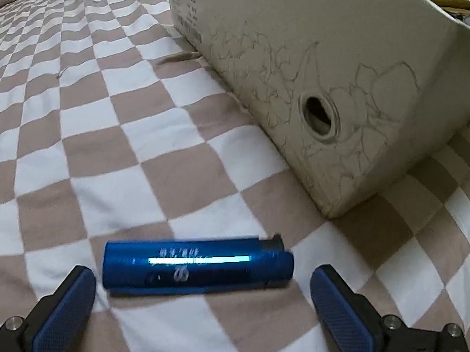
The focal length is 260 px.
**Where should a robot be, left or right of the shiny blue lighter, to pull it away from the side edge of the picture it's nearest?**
right

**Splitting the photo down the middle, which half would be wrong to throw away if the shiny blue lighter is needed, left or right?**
left

